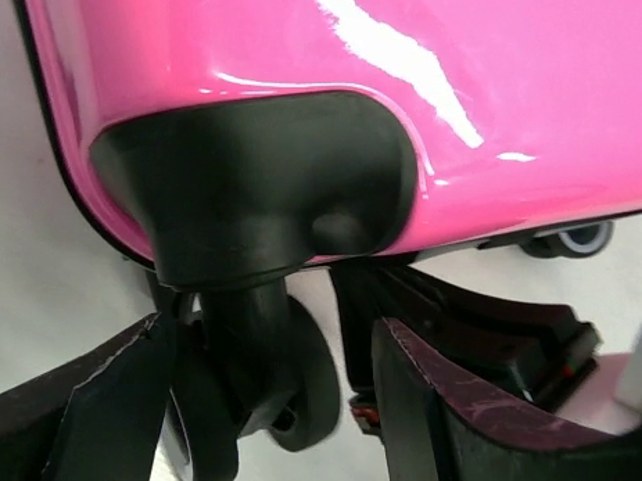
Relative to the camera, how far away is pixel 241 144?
12.8 centimetres

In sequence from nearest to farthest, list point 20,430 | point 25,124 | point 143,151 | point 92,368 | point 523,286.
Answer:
point 20,430, point 92,368, point 143,151, point 25,124, point 523,286

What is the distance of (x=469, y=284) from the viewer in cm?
42.8

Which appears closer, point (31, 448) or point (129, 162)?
point (31, 448)

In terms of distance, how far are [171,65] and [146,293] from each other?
0.734 ft

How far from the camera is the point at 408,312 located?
9.61 inches

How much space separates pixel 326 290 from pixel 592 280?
259mm

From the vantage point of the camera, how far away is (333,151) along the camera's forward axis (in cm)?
13.7

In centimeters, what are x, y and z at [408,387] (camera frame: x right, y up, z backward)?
(1.7, -2.8, -10.3)

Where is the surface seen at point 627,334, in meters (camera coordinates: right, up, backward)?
(0.278, -0.086, -0.503)

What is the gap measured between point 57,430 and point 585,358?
21.0 centimetres

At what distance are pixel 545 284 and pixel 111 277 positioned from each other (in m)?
0.344

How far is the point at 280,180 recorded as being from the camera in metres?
0.134

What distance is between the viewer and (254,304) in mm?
161

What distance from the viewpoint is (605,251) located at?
0.494 meters

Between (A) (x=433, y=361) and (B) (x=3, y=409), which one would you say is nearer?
(B) (x=3, y=409)

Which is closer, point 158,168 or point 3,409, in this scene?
point 3,409

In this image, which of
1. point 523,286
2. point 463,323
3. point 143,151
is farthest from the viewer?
point 523,286

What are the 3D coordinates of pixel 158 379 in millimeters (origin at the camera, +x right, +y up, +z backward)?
(-41, -35, -133)

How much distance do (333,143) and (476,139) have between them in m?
0.043

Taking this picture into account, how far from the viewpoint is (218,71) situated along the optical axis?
0.402ft

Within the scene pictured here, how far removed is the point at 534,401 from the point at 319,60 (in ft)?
0.489

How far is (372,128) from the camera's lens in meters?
0.139
